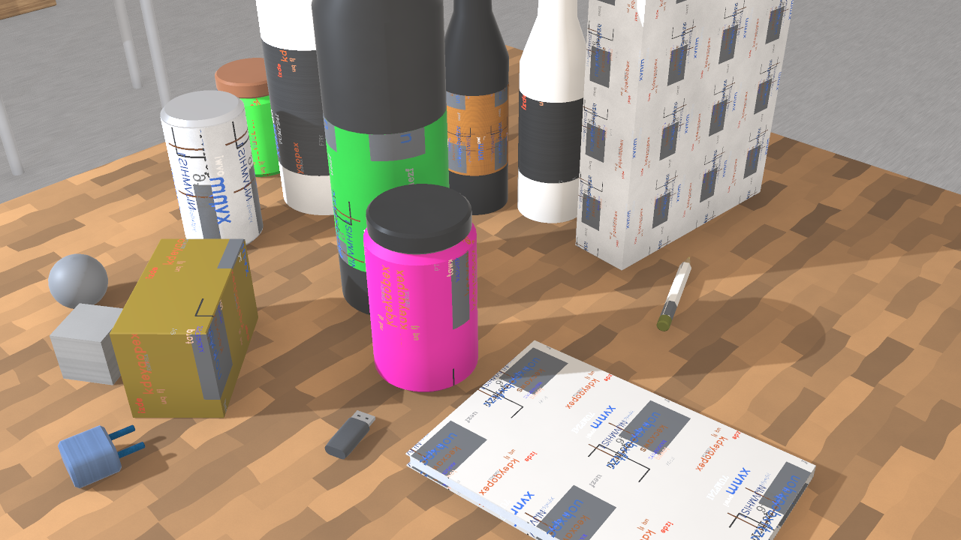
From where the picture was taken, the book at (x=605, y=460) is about 599 millimetres away.
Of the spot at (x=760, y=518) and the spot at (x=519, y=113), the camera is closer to the spot at (x=760, y=518).
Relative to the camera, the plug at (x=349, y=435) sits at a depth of 623 millimetres.
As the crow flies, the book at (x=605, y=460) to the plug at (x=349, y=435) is 164 millimetres.
